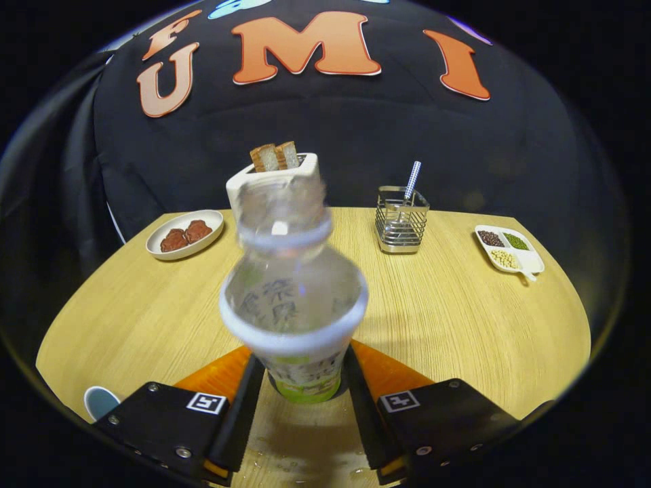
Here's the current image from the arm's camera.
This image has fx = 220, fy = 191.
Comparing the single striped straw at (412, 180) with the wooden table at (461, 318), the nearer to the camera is the wooden table.
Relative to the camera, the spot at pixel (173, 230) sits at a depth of 42.9 cm.
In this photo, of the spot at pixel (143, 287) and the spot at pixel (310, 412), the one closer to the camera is the spot at pixel (310, 412).
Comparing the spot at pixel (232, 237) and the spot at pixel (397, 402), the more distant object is the spot at pixel (232, 237).
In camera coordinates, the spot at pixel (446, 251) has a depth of 36.4 cm.
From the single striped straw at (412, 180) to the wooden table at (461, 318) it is 26.9 cm.
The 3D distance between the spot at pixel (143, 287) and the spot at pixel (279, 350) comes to 36.9 cm.
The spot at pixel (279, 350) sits 7.0 cm from the camera.
